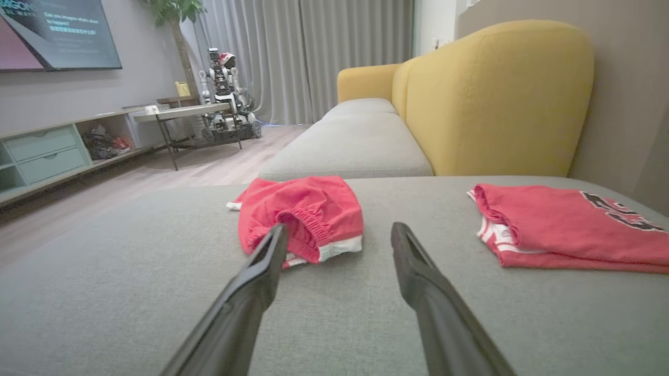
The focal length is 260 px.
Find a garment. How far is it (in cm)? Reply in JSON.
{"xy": [310, 202], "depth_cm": 32.4}
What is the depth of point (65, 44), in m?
1.989
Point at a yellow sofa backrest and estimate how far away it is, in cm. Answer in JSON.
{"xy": [493, 93], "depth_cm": 60.2}
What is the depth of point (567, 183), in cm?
52.0
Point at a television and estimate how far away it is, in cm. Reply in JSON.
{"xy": [54, 30], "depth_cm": 190.0}
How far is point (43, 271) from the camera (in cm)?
37.3
